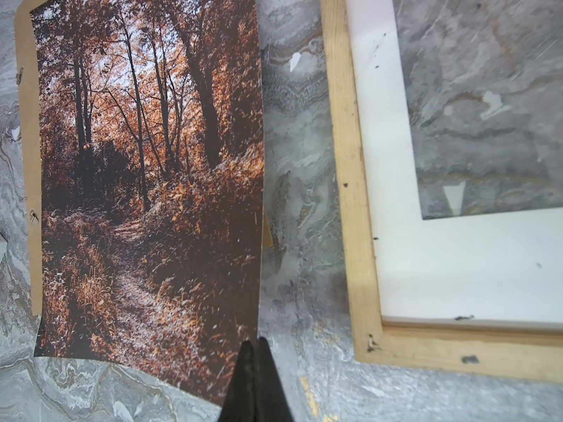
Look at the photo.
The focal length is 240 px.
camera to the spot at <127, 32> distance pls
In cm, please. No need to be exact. 21 centimetres.
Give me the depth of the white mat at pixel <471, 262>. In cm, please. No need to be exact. 13 centimetres.
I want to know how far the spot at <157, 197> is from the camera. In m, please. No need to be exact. 0.18 metres.
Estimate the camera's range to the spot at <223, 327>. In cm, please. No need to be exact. 15 centimetres.
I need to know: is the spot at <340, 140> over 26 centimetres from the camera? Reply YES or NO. NO.
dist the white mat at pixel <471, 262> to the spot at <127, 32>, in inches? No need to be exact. 12 inches.
